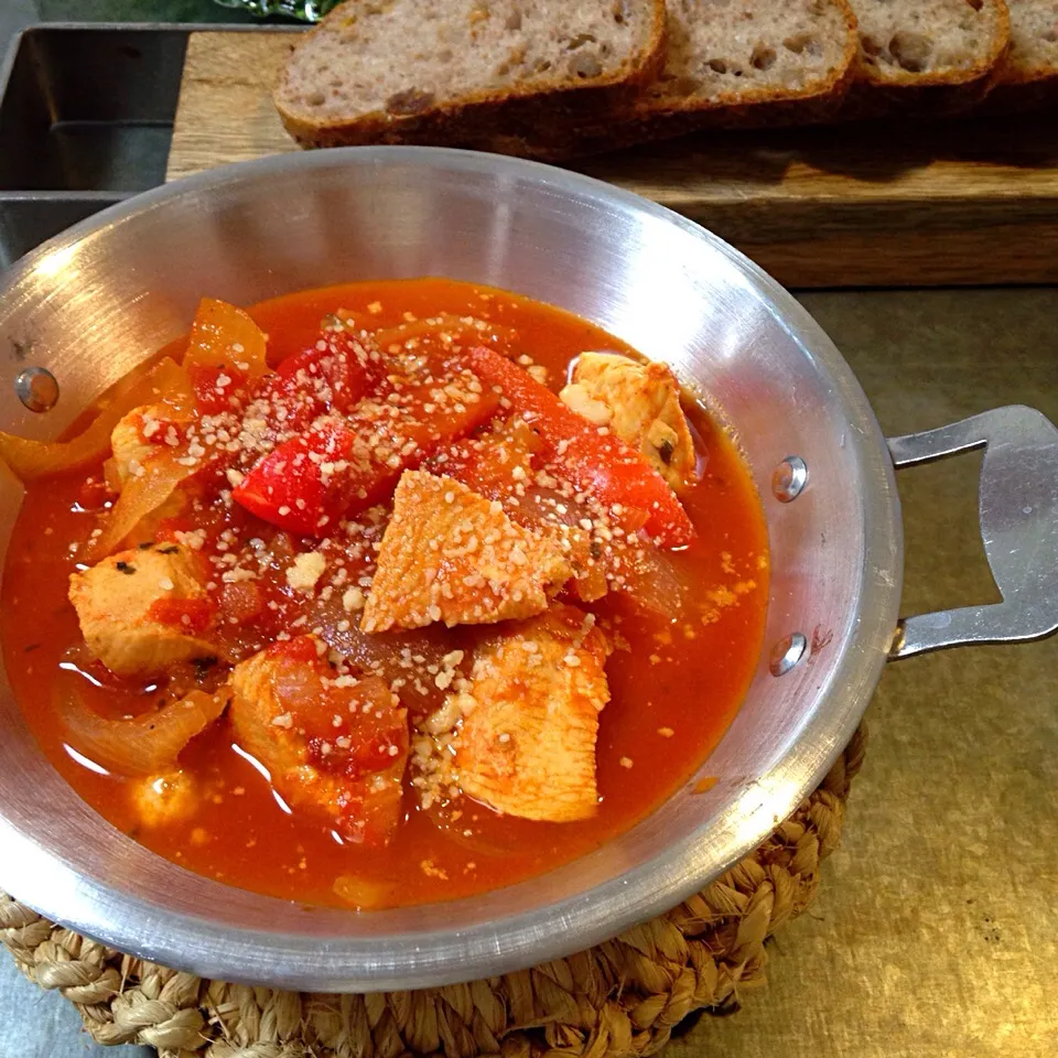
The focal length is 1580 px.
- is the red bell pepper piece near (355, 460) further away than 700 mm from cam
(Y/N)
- N.
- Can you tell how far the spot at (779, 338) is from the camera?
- About 320 mm.
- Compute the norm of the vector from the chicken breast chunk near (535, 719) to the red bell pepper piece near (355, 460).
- About 63 mm.
